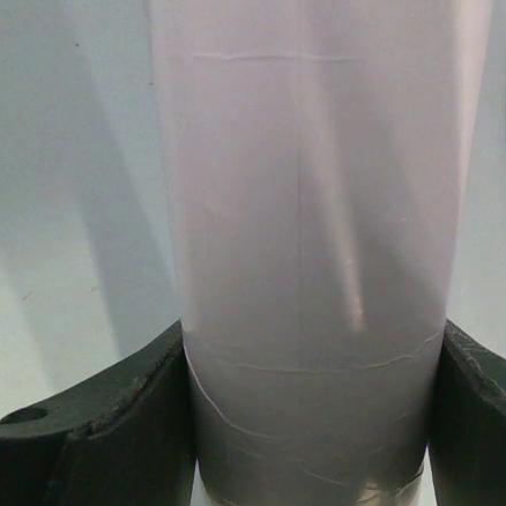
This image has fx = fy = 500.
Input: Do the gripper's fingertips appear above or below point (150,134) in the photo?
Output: The gripper's fingertips appear below point (150,134) in the photo.
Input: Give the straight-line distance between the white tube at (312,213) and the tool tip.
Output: Distance is 7.6cm.
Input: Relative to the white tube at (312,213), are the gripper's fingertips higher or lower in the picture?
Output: The gripper's fingertips are lower in the picture.
